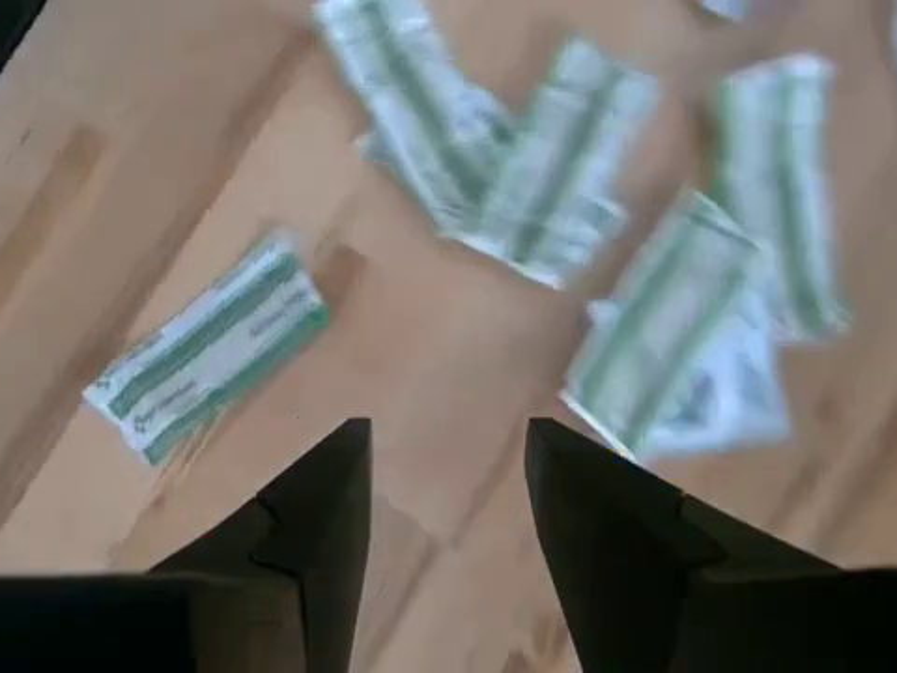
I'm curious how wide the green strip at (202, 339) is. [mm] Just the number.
35
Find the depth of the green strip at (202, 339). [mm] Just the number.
204
